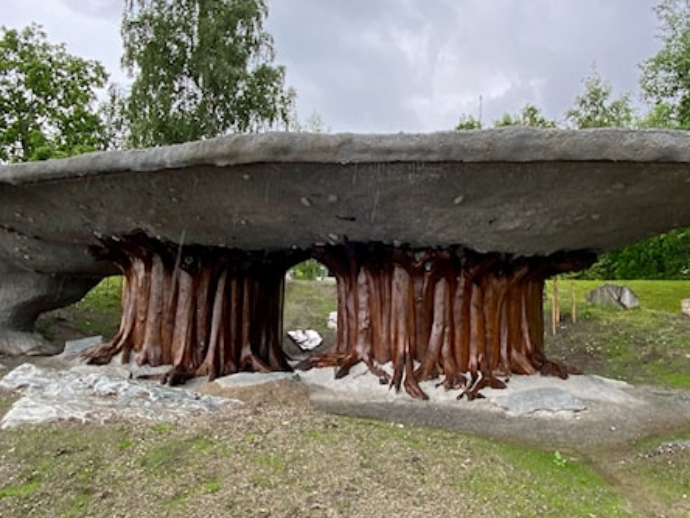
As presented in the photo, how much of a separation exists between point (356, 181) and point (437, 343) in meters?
2.23

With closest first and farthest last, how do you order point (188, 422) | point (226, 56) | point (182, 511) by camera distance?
point (182, 511), point (188, 422), point (226, 56)

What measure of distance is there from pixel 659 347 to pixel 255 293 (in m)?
7.73

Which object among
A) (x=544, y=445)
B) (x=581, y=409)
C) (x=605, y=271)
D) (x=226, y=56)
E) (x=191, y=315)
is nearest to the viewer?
(x=544, y=445)

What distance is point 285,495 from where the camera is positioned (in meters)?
3.29

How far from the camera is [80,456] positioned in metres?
3.73

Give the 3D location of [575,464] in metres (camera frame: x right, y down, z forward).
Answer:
(1.56, 1.39, 4.50)

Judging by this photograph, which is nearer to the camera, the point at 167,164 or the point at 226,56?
the point at 167,164

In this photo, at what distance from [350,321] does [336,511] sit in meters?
4.17

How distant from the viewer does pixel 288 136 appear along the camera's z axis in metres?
4.83

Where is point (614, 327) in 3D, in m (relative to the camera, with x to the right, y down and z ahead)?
(5.45, 1.38, 13.40)

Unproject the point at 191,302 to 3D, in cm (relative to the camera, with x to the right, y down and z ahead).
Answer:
(-180, 51, 796)

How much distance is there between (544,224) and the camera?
600cm

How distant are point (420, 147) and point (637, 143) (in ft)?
4.82

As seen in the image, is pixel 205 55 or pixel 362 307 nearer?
pixel 362 307

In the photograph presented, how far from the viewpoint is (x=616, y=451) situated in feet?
16.3

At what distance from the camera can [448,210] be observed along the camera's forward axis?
18.6 ft

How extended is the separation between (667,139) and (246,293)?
5277mm

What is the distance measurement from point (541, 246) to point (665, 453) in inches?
98.4

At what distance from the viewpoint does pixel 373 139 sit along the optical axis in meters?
4.79

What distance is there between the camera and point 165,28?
20674mm

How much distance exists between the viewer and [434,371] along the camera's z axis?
6.71 metres

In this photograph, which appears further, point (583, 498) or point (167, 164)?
point (167, 164)
